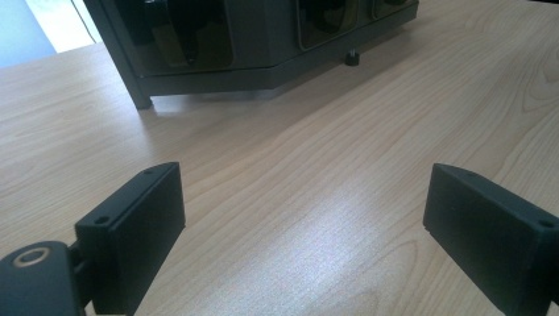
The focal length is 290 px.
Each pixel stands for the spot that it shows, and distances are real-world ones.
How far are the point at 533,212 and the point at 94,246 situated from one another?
0.097 metres

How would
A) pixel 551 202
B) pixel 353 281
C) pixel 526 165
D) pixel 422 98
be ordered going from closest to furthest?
pixel 353 281 < pixel 551 202 < pixel 526 165 < pixel 422 98

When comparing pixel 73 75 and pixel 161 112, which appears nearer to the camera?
pixel 161 112

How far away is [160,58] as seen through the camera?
0.226 metres

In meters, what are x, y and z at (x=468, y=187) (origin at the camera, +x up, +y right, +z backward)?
(-0.008, 0.052, -0.077)

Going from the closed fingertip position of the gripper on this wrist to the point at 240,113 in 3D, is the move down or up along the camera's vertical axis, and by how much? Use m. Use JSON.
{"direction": "up", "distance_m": 0.046}

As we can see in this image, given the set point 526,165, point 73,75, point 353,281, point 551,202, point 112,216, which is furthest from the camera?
point 73,75

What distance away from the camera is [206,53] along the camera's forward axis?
22.1cm

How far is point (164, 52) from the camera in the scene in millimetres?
205

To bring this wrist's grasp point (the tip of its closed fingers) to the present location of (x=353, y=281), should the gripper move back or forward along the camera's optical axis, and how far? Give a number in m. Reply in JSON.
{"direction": "forward", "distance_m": 0.020}

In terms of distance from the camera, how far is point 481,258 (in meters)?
0.074

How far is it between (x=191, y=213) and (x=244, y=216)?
3.2 centimetres

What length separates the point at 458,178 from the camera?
0.269ft

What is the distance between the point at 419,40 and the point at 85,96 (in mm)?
387

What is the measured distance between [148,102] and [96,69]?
0.467 feet

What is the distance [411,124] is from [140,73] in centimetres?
22.5

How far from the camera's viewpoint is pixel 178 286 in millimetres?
137

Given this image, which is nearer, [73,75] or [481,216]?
[481,216]

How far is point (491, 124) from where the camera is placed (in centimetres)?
21.6

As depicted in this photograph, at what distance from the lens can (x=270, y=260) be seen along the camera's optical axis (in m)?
0.144

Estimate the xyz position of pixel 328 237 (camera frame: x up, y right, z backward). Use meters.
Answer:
(-0.042, 0.026, -0.152)

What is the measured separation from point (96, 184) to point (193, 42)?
0.397ft

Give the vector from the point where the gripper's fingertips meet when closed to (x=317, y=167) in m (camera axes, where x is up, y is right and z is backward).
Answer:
(0.001, 0.016, -0.079)

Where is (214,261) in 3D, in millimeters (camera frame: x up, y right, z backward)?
(-52, -33, -146)

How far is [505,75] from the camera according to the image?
27.0 centimetres

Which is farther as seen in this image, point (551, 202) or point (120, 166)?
point (120, 166)

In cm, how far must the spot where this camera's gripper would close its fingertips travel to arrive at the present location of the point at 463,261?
5.8
